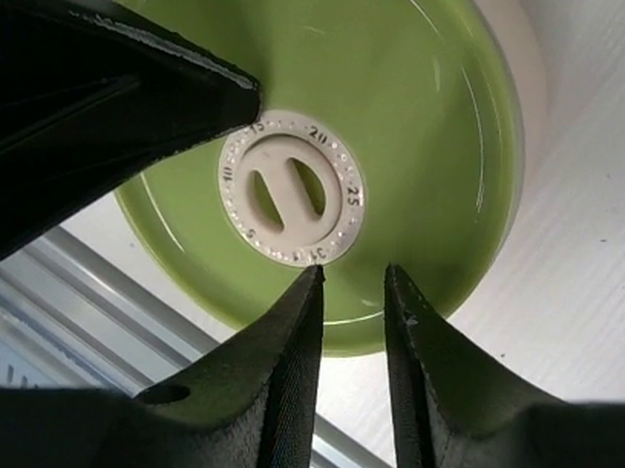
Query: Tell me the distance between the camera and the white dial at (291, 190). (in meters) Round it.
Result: 0.15 m
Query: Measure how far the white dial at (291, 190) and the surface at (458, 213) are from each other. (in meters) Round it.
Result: 0.04 m
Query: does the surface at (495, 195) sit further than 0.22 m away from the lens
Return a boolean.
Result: False
